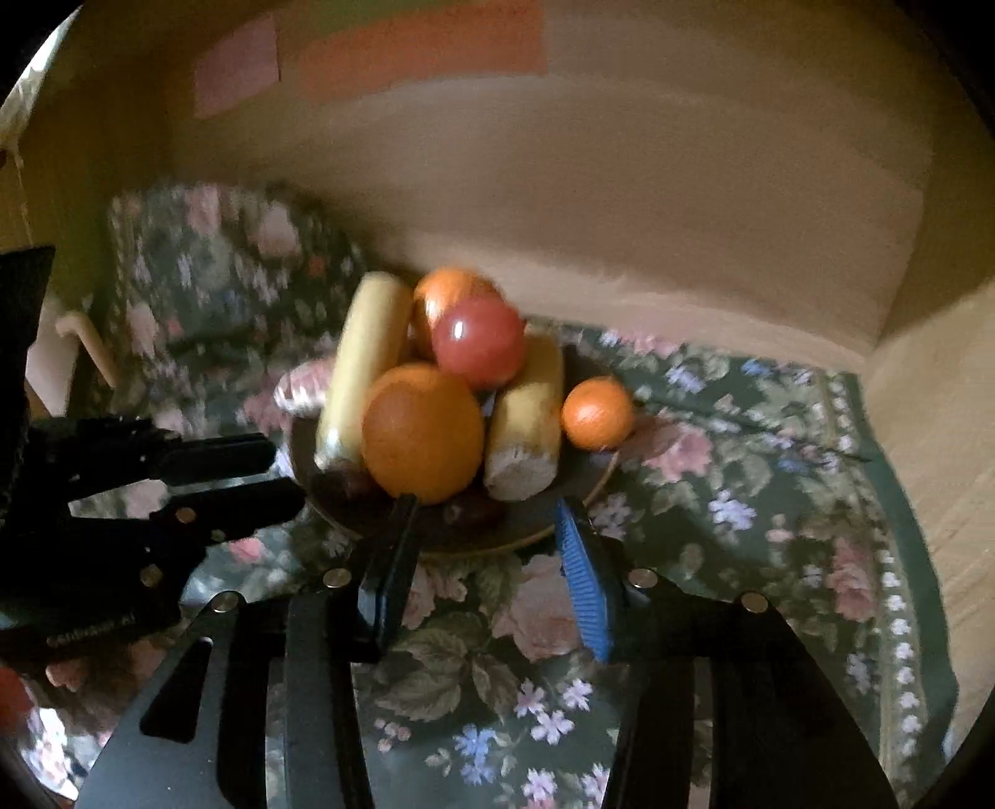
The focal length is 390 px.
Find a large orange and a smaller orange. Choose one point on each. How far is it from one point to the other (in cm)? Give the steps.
Large orange: pixel (423, 422), depth ≈ 15.1 cm
Smaller orange: pixel (596, 417), depth ≈ 17.7 cm
Gap in the image plane ≈ 7.7 cm
Depth gap = 17.7 - 15.1 = 2.6 cm
Straight-line distance = sqrt(gap in the image plane^2 + depth gap^2) = sqrt(7.7^2 + 2.6^2) = 8.1 cm
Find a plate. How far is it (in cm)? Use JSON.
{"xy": [585, 473], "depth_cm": 18.3}
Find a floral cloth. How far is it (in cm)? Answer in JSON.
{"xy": [754, 476], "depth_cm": 18.9}
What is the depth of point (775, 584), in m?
0.14
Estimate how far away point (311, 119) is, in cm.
23.7
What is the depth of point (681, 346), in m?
0.27
